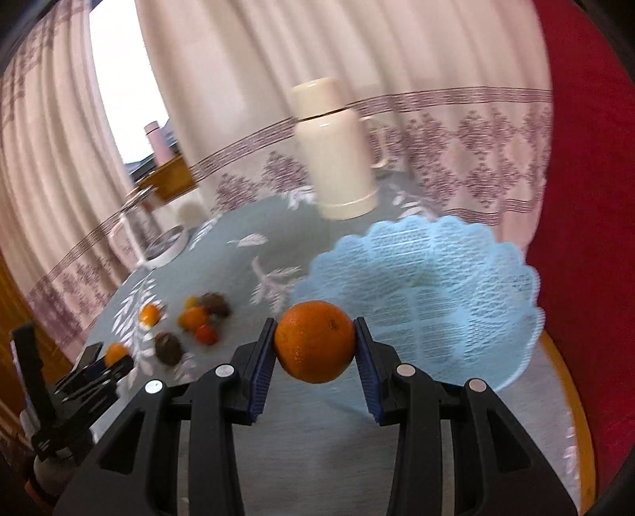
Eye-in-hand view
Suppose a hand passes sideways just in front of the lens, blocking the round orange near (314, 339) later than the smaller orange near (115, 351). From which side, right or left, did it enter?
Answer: Left
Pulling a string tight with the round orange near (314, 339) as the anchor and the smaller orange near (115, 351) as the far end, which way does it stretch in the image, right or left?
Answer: Left
